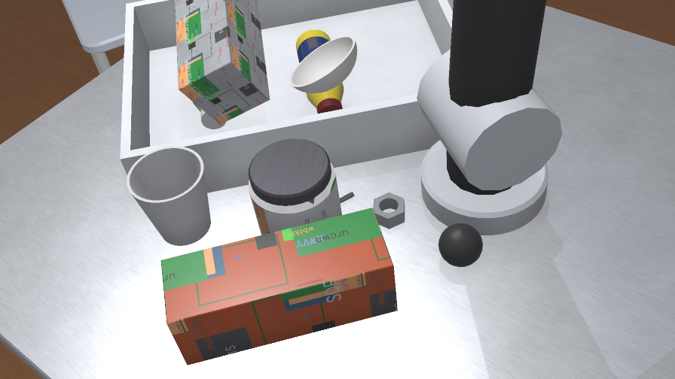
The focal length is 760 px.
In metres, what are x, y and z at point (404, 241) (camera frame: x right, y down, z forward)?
(0.068, 0.054, 0.784)

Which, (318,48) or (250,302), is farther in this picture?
(318,48)

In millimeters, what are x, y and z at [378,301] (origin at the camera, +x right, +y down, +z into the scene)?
(38, 104, 709)

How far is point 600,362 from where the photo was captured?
670 mm

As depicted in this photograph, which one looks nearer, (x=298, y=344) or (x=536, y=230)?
(x=298, y=344)

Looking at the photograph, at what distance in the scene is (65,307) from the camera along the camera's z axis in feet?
2.536

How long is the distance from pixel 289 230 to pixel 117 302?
201 millimetres

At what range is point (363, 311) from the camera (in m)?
0.715

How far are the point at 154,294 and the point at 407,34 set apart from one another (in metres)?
0.485

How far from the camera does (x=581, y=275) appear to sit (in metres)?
0.733

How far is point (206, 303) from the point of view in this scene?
2.195ft

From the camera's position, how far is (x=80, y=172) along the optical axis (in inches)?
35.69

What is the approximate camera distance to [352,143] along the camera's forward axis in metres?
0.844

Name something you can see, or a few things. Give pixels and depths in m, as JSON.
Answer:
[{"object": "ball", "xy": [460, 244], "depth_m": 0.726}, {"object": "nut", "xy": [389, 204], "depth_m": 0.811}, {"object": "bowl", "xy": [324, 65], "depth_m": 0.906}, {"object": "cup", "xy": [168, 182], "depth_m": 0.820}]

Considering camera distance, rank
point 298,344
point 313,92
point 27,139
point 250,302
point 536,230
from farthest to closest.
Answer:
point 27,139
point 313,92
point 536,230
point 298,344
point 250,302

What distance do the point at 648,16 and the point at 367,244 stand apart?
6.706 ft

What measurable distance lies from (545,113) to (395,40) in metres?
0.368

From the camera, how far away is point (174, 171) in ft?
2.669
